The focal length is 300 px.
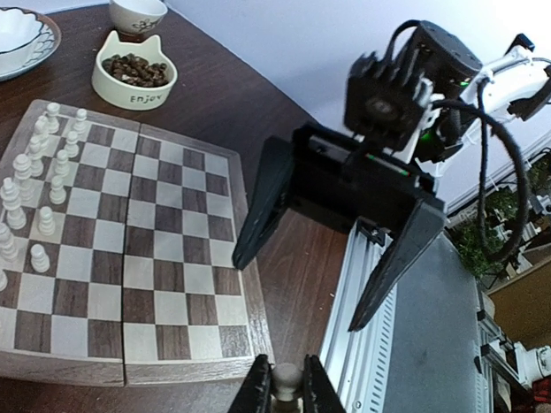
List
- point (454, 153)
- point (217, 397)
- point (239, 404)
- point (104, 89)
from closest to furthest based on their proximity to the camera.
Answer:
point (239, 404), point (217, 397), point (454, 153), point (104, 89)

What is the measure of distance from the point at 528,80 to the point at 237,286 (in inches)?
16.99

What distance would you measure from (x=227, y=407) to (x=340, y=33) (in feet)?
2.362

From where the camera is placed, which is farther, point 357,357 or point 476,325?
point 476,325

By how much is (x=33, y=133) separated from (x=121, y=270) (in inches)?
7.13

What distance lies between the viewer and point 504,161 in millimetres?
680

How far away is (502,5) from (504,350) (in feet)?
3.118

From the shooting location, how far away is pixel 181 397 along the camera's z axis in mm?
217

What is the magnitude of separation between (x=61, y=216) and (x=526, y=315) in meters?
2.769

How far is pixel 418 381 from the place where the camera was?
15.23 inches

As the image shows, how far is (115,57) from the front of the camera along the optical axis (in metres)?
0.377

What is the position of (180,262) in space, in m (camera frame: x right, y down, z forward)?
(-0.090, 0.052, 0.270)

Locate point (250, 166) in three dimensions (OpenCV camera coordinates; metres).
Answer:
(-0.038, -0.060, 0.449)

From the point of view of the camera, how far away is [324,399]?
0.209ft

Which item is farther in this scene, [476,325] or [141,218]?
[476,325]

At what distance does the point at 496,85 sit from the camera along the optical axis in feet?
0.848

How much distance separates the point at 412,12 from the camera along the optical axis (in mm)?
511

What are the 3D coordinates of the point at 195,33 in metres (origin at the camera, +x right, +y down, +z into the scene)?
(-0.191, -0.412, 0.611)

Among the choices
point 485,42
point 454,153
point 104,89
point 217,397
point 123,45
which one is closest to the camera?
point 217,397

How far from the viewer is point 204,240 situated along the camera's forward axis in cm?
30.0

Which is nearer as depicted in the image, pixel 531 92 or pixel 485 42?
pixel 531 92

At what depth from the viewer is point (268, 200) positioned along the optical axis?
165 mm

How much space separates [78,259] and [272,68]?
0.654m
